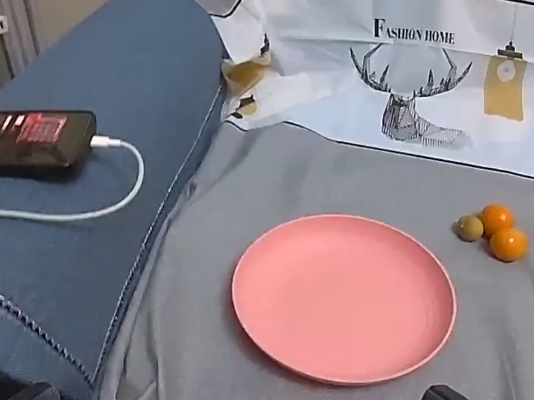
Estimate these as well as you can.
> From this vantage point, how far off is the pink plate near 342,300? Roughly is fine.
about 50 centimeters
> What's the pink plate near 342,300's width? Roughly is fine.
about 20 centimeters
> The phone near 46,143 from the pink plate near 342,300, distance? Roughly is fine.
about 29 centimeters
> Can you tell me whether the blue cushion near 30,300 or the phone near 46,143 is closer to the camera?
the blue cushion
